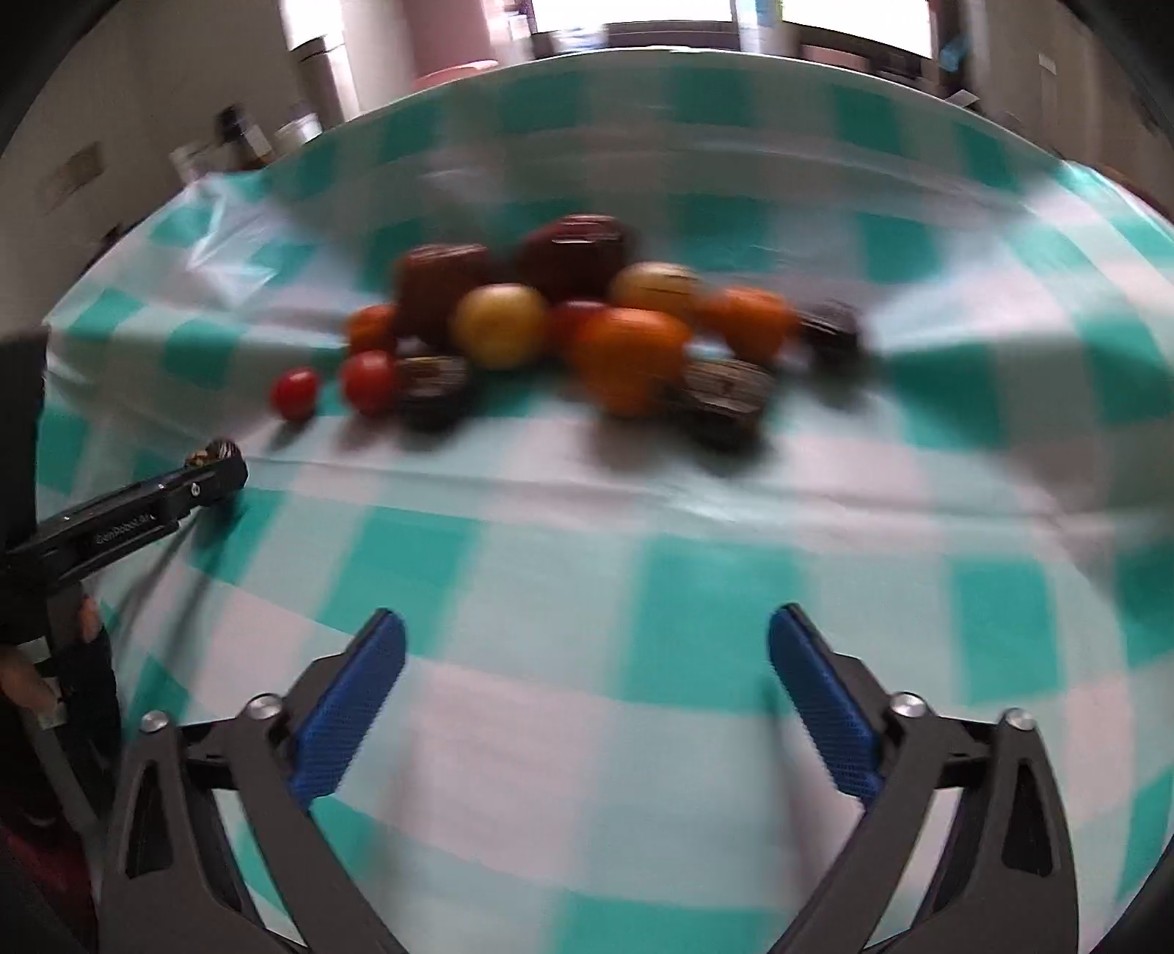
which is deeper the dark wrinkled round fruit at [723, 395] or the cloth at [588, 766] the dark wrinkled round fruit
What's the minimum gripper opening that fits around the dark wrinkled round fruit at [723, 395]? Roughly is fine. 3 cm
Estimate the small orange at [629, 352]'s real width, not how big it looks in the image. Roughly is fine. 4 cm
